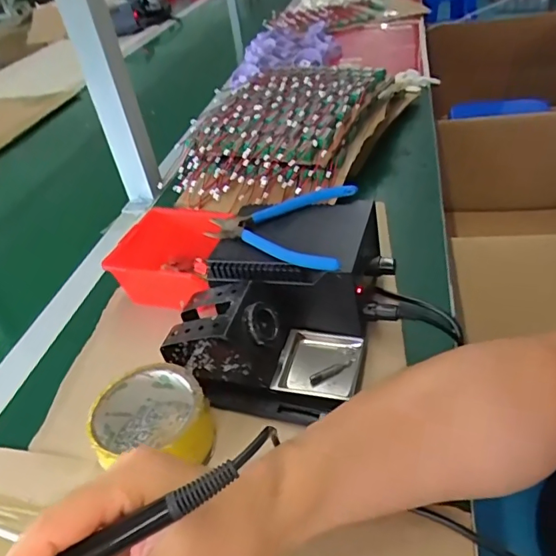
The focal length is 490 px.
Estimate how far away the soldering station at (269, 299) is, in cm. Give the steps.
Edge pixels: (307, 208), (307, 425)
Real size parallel to the image plane ≈ 19.8 cm
Apparent size = 425 - 208 = 217 px
Distance from the camera = focal length × real size / apparent size = 490 × 19.8 / 217 = 44.7 cm
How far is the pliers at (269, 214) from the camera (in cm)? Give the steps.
Edge pixels: (206, 233), (340, 263)
Real size parallel to the image plane ≈ 12.6 cm
Apparent size = √((340 - 206)² + (263 - 233)²) = 137 px
Distance from the camera = focal length × real size / apparent size = 490 × 12.6 / 137 = 45.1 cm
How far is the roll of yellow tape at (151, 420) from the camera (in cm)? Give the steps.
Edge pixels: (86, 423), (214, 423)
Real size parallel to the image plane ≈ 9.9 cm
Apparent size = 214 - 86 = 128 px
Distance from the camera = focal length × real size / apparent size = 490 × 9.9 / 128 = 37.9 cm
